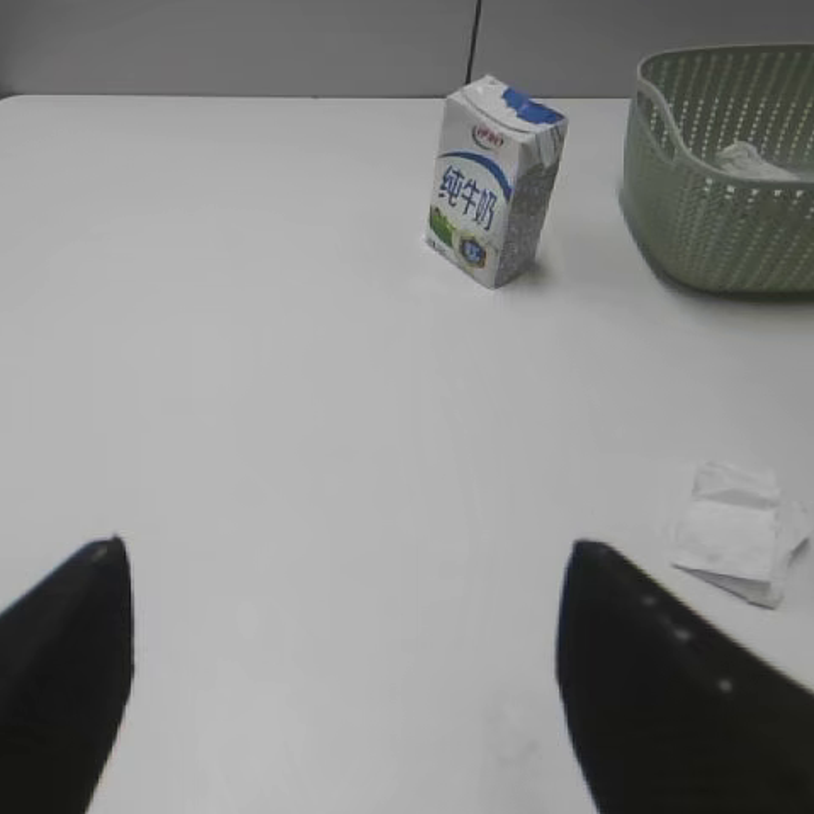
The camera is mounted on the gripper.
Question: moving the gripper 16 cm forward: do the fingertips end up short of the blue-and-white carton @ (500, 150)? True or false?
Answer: true

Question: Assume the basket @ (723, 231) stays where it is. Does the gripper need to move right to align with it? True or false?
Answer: true

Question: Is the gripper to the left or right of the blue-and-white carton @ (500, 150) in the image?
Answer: left

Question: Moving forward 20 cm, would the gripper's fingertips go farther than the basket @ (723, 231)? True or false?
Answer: false

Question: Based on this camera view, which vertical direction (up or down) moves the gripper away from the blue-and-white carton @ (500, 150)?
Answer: down

